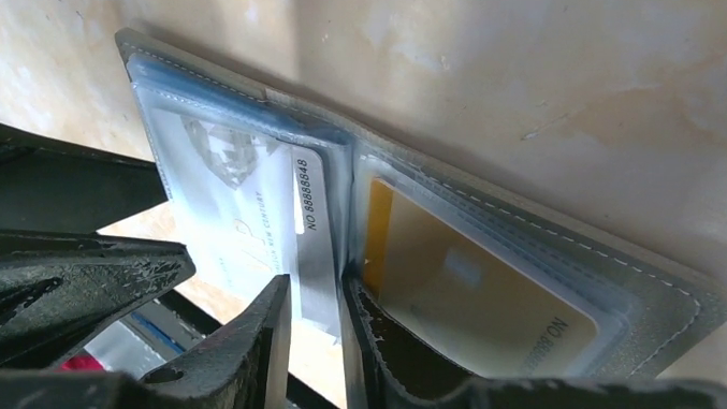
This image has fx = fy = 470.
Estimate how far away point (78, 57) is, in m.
0.17
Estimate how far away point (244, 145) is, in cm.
11.9
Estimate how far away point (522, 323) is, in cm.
10.8
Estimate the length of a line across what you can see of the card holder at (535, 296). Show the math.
True size ~ 14.2 cm
Edges: (152, 148), (672, 361)
Size in pixels = sqrt((672 - 152)**2 + (361 - 148)**2) = 562 px
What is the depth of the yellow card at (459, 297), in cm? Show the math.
True size ~ 5.7 cm
Edges: (366, 237), (566, 367)
Size in pixels = sqrt((566 - 366)**2 + (367 - 237)**2) = 239 px
Distance = focal length * true size / size in pixels = 470 * 5.7 / 239 = 11.2 cm
